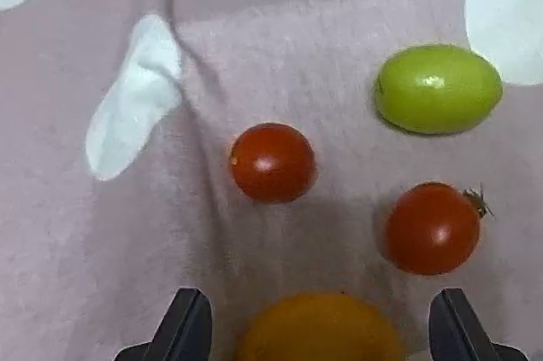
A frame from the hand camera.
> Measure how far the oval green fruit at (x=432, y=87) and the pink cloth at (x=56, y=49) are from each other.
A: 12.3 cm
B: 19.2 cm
B
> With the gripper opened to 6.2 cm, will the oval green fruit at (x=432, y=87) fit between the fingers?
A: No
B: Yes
B
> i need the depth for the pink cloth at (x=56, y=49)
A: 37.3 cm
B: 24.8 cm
B
